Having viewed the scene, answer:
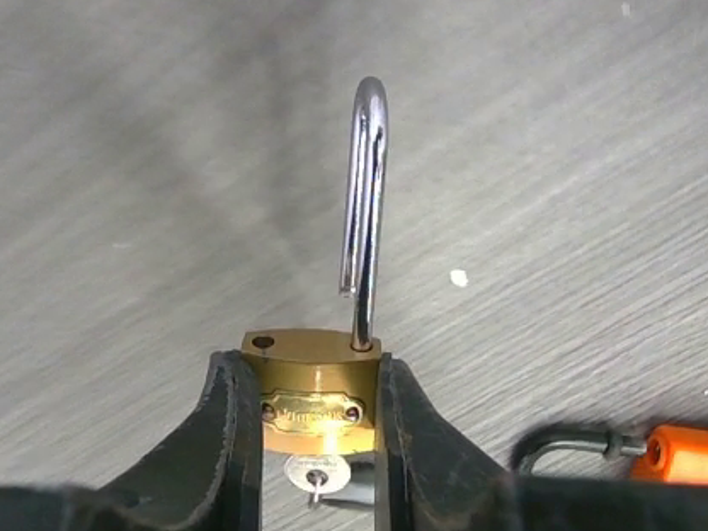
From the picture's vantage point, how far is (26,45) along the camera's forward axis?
16.3 centimetres

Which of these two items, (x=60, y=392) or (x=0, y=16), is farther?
(x=60, y=392)

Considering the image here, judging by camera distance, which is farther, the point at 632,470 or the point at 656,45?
the point at 632,470

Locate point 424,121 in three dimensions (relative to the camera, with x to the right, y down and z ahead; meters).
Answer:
(0.019, -0.038, 0.179)

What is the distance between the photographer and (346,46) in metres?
0.170

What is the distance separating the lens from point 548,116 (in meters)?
0.181

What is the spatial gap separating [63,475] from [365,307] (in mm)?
137

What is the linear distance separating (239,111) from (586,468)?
165mm

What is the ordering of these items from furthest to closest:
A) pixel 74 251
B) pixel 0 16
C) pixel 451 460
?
1. pixel 74 251
2. pixel 0 16
3. pixel 451 460

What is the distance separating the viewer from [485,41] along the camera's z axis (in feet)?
0.566

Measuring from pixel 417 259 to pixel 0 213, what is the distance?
11.6 centimetres

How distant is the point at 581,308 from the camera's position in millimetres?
205

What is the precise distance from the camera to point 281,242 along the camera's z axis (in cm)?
18.9

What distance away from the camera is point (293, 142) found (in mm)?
178

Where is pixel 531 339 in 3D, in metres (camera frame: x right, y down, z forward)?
(0.055, 0.023, 0.208)

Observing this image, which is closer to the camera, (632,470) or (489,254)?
(489,254)

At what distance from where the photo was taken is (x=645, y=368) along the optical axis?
21.6cm

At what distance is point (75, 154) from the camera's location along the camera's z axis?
0.175 meters

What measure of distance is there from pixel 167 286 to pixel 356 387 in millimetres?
81

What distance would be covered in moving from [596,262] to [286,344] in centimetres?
10.6

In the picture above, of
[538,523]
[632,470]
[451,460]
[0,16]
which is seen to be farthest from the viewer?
[632,470]

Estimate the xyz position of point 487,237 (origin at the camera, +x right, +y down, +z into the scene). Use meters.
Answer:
(0.038, -0.008, 0.194)

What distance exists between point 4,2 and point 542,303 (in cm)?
16.6
